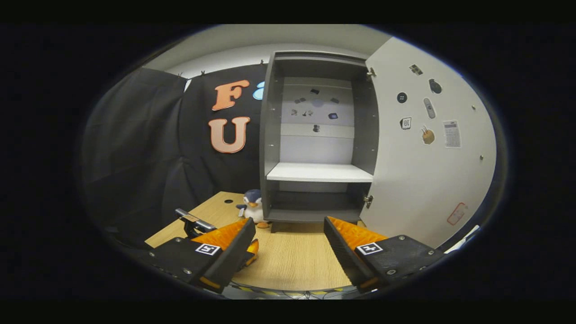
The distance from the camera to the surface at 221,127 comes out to 90.2 cm.
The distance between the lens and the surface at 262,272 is 31.6 cm.
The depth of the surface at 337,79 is 54.7 cm.
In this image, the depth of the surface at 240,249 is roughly 9.4 cm.
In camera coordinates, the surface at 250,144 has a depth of 94.6 cm.
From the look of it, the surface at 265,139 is 40.1 cm from the camera.
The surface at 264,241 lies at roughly 48.5 cm from the camera.
